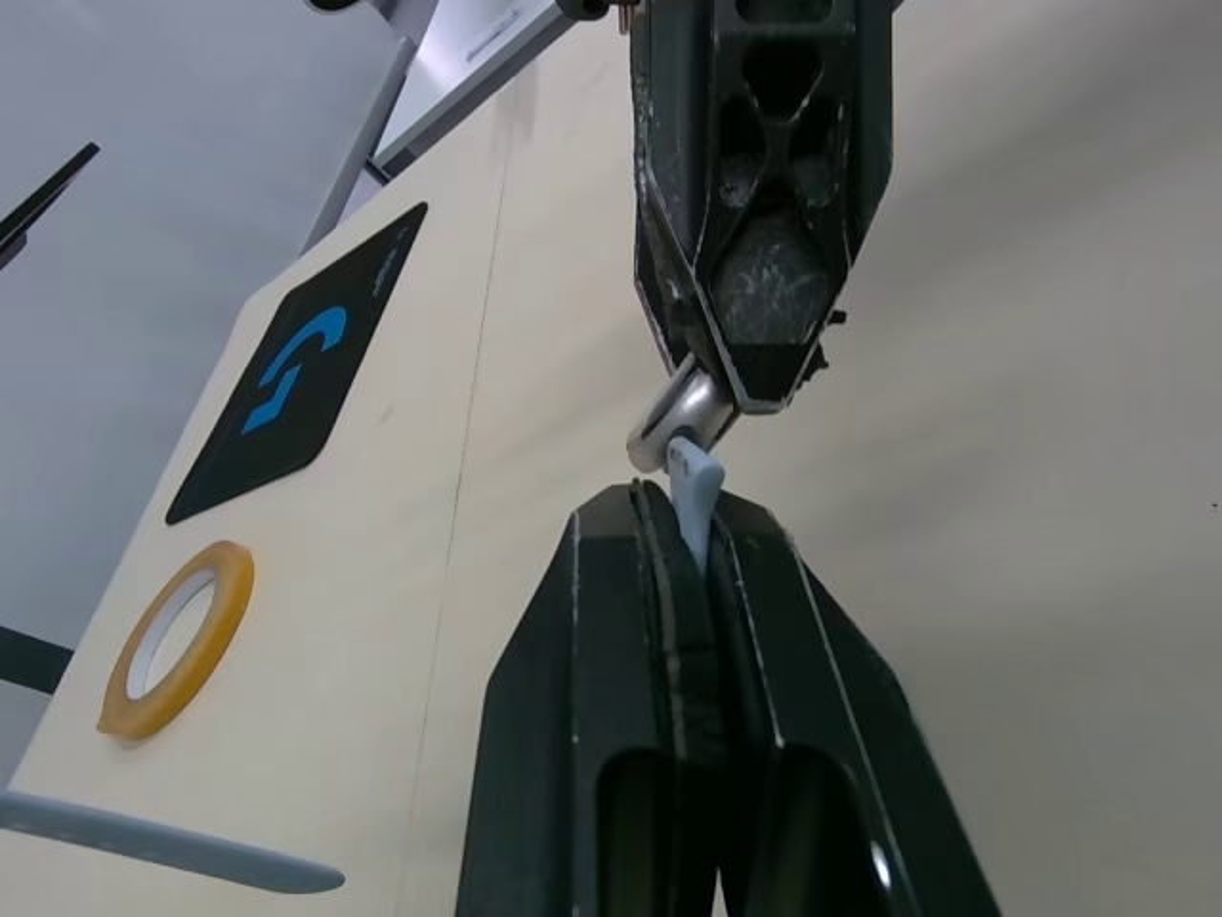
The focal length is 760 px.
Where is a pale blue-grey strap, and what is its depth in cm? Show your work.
Pixel: (692, 488)
Opposite edges: (695, 444), (695, 564)
Size in pixels = 564 - 444 = 120 px
Actual size ≈ 1.3 cm
Depth = focal length * actual size / size in pixels = 760 * 1.3 / 120 = 8.2 cm
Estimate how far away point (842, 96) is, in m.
0.08
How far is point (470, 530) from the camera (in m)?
0.34
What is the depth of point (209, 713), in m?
0.42
